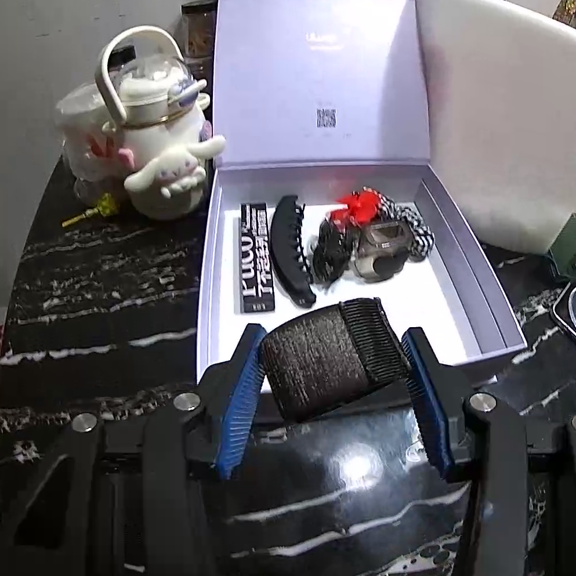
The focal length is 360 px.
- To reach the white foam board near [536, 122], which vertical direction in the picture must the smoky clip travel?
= up
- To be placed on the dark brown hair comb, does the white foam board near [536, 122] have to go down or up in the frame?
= down
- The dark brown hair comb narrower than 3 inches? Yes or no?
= Yes.
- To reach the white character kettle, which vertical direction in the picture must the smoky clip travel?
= up
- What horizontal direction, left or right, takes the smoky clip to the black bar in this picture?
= left
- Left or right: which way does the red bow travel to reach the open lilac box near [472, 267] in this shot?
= right
